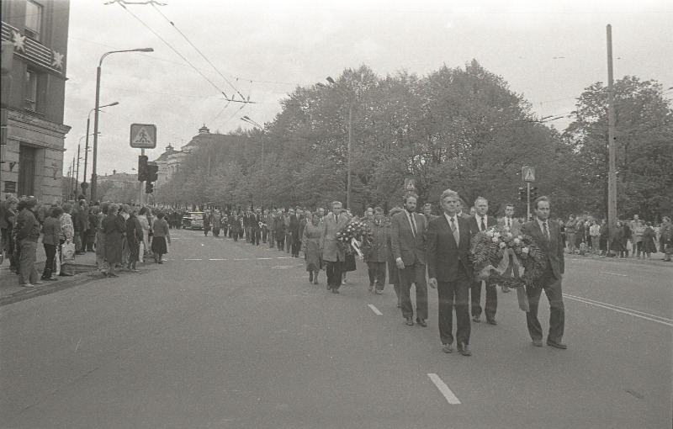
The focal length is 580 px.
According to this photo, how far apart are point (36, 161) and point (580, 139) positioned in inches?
1393

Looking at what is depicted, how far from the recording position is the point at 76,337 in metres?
7.29

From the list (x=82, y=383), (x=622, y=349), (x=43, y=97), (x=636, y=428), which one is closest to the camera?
(x=636, y=428)

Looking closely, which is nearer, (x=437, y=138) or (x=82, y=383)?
(x=82, y=383)

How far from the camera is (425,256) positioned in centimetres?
825

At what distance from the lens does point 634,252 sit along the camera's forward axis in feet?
87.7

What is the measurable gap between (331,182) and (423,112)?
797 centimetres

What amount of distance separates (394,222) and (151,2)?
730 cm

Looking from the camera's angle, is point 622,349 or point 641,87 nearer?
point 622,349

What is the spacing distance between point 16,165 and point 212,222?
22.0 meters

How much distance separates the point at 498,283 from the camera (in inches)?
271

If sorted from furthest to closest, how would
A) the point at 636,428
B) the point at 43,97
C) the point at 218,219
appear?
the point at 218,219
the point at 43,97
the point at 636,428

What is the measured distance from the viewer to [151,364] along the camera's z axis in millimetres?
5934

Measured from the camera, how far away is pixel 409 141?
36812 millimetres

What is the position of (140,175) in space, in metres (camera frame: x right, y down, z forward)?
(-5.84, -1.16, 17.16)

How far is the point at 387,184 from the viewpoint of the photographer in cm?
3544

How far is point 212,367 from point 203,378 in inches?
16.1

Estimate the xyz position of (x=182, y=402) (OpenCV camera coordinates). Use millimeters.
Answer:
(-1262, 1537, 4719)

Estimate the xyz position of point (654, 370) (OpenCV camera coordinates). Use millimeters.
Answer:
(3149, 1547, 5723)

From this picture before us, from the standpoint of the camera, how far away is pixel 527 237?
6859mm

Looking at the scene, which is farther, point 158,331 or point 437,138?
point 437,138

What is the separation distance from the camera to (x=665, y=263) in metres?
21.5

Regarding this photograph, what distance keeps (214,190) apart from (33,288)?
191ft
